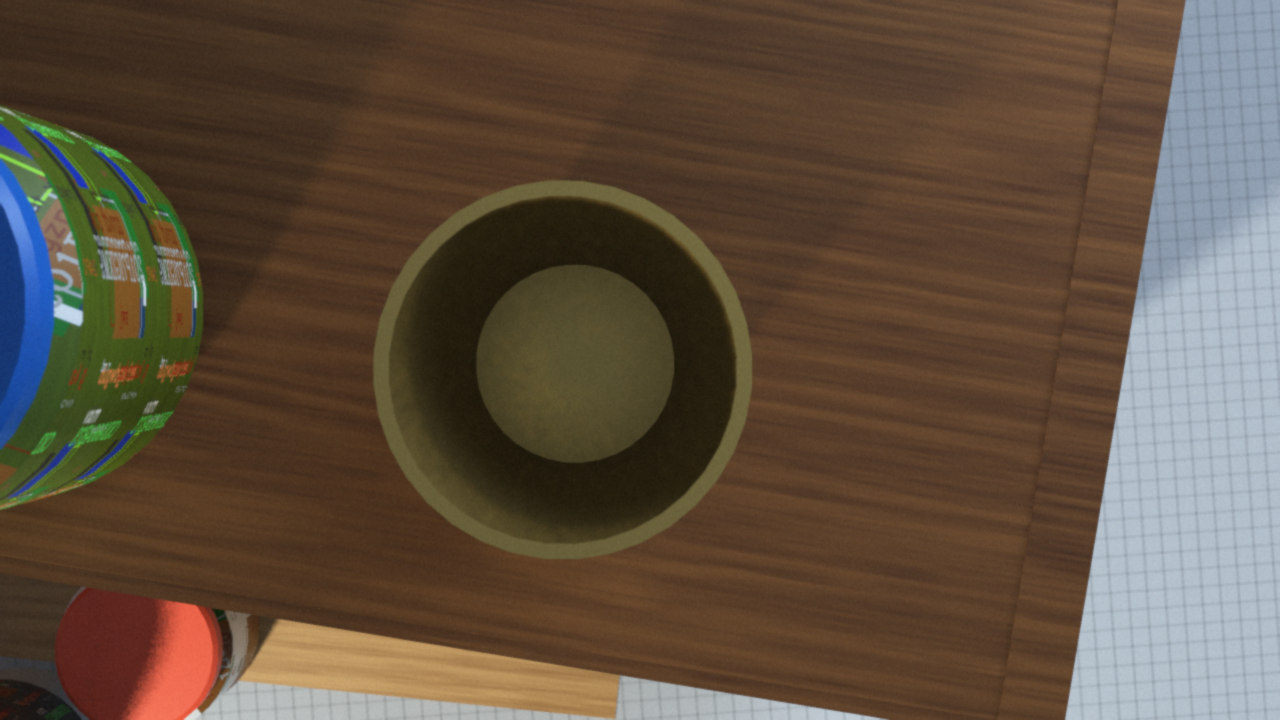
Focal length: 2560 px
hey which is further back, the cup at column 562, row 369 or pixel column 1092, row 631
Pixel column 1092, row 631.
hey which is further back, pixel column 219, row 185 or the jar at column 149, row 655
The jar at column 149, row 655.
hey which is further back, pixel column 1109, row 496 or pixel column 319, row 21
Pixel column 1109, row 496.
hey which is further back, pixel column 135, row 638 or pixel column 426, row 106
Pixel column 135, row 638.
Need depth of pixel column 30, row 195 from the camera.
Approx. 454 mm.
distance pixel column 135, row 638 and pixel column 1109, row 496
Approx. 434 mm.
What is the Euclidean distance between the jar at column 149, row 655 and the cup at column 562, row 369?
Approx. 514 mm.
